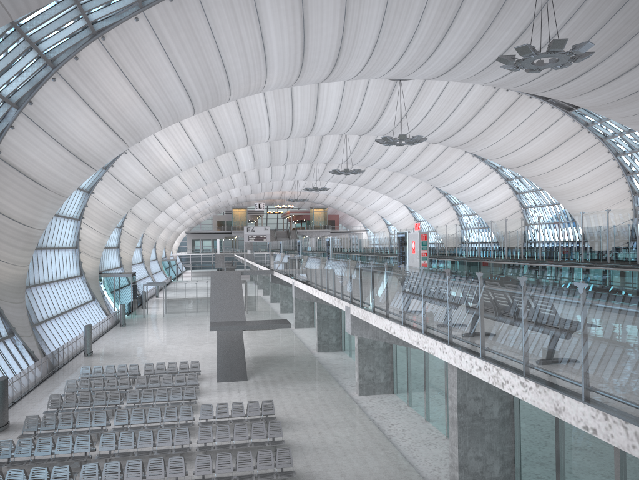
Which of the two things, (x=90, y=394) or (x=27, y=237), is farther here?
(x=27, y=237)

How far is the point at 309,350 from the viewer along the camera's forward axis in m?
34.4

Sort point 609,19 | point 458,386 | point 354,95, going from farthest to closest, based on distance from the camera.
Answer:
point 354,95 > point 609,19 > point 458,386

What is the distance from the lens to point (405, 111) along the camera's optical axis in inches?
1675

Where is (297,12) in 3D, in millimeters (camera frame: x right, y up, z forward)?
(-1027, 10542, 25649)

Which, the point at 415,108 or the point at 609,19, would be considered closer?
the point at 609,19

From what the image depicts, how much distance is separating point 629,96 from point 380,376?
80.7ft

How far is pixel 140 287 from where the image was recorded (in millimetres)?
50489

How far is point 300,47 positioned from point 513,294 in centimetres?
2441

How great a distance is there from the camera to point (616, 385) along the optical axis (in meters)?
4.49

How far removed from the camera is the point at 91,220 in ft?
144

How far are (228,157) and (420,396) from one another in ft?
152

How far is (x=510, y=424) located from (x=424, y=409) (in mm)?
6672

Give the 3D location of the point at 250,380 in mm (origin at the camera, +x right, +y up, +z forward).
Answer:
(-3302, -6708, 26496)

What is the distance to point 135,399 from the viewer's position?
72.1 feet

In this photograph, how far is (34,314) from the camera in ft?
103

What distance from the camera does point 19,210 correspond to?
26570 millimetres

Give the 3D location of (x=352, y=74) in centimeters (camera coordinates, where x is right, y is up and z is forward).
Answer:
(199, 986, 3307)

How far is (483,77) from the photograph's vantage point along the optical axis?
35005mm

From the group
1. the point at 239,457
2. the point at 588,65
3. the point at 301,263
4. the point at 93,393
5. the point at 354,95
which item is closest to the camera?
the point at 239,457

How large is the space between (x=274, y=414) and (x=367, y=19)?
18.9 metres

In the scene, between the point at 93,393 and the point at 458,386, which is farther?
the point at 93,393

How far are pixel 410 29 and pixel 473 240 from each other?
43.7ft
